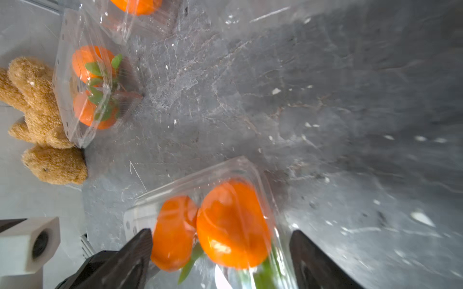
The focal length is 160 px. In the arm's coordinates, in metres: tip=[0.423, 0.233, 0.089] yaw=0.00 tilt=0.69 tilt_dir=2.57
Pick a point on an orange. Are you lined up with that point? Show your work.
Orange: pixel (234, 233)
Where the gripper would land if lowered vertically: (268, 194)
Gap right in the image ~ -0.007 m
Gap up in the image ~ -0.013 m
Image right, in the arm's axes = (cos(yaw), sin(yaw)) = (cos(0.00), sin(0.00)) = (1.000, 0.000)
Image up, in the arm's axes = (-sin(yaw), cos(yaw)) = (0.000, 1.000)
Move = gap right * image right + gap up * image up = -0.007 * (1.000, 0.000) + (-0.013) * (0.000, 1.000) = (-0.007, -0.013) m
New position = tip + move = (0.423, 0.233) + (-0.007, -0.013) = (0.416, 0.220) m
Distance to move = sqrt((-0.007)**2 + (-0.013)**2) = 0.015 m
Lined up (within 0.02 m)? 0.015 < 0.02, so yes
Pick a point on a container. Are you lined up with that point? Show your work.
Container: pixel (224, 209)
Where the gripper would land if lowered vertically: (268, 194)
Gap right in the image ~ -0.018 m
Gap up in the image ~ 0.000 m
Image right, in the arm's axes = (cos(yaw), sin(yaw)) = (cos(0.00), sin(0.00)) = (1.000, 0.000)
Image up, in the arm's axes = (-sin(yaw), cos(yaw)) = (0.000, 1.000)
Move = gap right * image right + gap up * image up = -0.018 * (1.000, 0.000) + 0.000 * (0.000, 1.000) = (-0.018, 0.000) m
New position = tip + move = (0.423, 0.233) + (-0.018, 0.000) = (0.405, 0.233) m
Distance to move = sqrt((-0.018)**2 + 0.000**2) = 0.018 m
Lined up (within 0.02 m)? 0.018 < 0.02, so yes
